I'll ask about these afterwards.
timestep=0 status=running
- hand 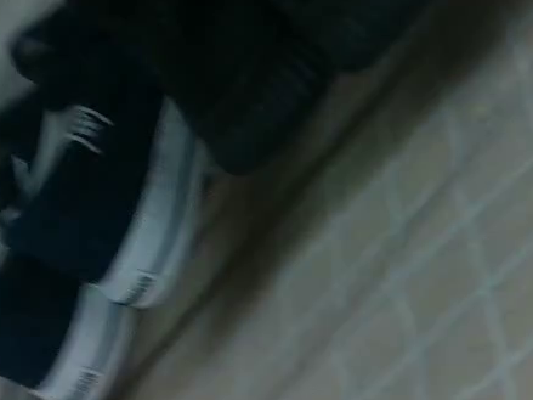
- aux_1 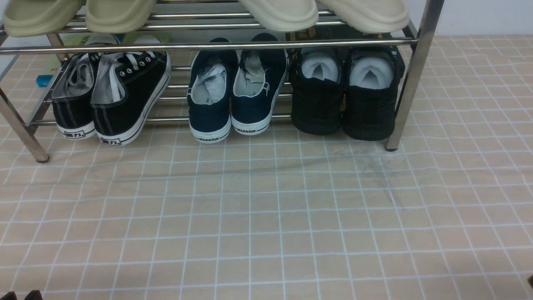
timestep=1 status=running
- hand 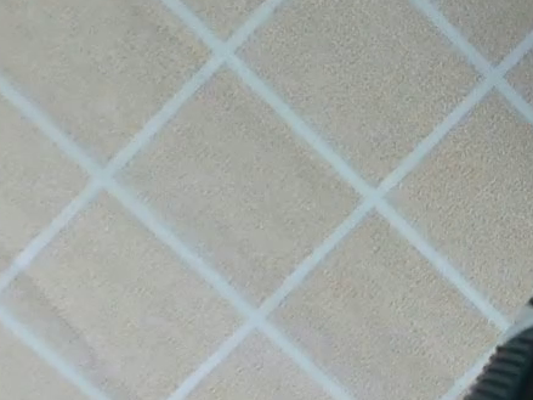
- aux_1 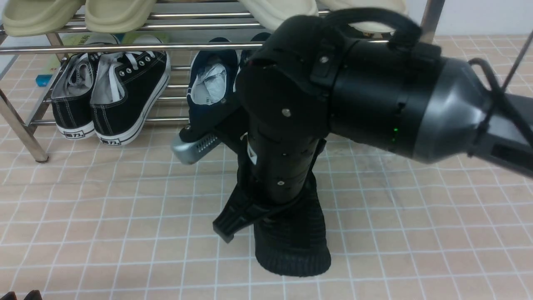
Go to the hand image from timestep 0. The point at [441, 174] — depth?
49.3 centimetres
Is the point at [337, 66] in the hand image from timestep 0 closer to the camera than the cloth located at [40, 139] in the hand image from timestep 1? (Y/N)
N
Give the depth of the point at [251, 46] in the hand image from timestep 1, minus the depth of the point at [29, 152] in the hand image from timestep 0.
-35.5 centimetres
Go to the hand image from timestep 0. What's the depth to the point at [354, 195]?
56.2 centimetres
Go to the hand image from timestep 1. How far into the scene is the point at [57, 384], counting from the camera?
26.2 centimetres
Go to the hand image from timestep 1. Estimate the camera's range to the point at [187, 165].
25.5 centimetres
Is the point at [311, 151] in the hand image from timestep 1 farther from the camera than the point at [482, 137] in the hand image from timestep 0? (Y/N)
N
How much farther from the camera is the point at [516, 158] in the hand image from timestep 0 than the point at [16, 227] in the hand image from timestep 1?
18.9 centimetres
